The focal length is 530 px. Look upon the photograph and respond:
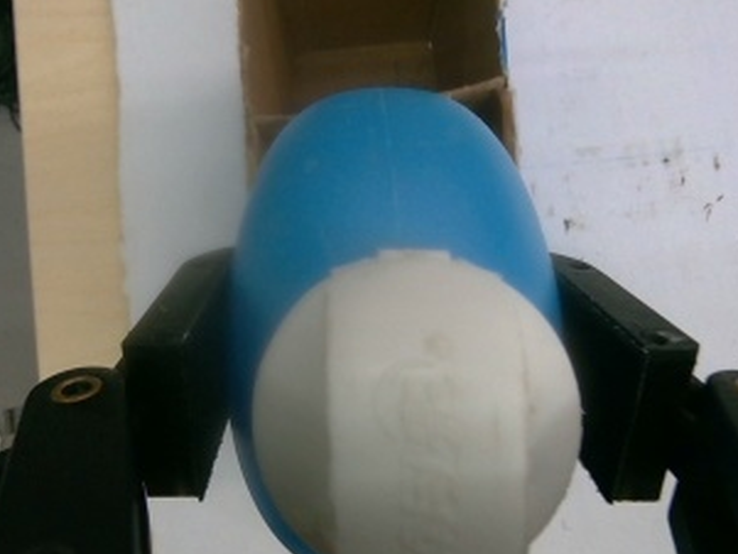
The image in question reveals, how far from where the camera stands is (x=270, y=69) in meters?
0.254

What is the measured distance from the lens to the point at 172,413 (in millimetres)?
72

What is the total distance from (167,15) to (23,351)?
97.4 centimetres

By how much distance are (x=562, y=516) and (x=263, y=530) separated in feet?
0.656

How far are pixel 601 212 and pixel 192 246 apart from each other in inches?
11.01

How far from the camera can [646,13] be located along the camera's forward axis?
364mm

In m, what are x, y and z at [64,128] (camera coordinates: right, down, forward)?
(-0.231, -0.113, 0.386)

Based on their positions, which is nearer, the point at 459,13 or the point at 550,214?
the point at 459,13

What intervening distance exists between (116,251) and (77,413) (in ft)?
1.160

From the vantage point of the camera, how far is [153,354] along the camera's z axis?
0.069m

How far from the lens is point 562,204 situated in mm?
362

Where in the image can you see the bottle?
(388, 197)

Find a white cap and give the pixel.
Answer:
(418, 400)

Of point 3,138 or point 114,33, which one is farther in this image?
point 3,138

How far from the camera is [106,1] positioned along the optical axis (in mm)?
385

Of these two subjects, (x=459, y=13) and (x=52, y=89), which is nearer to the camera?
(x=459, y=13)

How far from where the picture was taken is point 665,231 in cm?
36.1

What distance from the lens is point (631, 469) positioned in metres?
0.080

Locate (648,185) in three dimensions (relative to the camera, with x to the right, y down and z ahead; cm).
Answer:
(18.3, -6.1, 36.2)
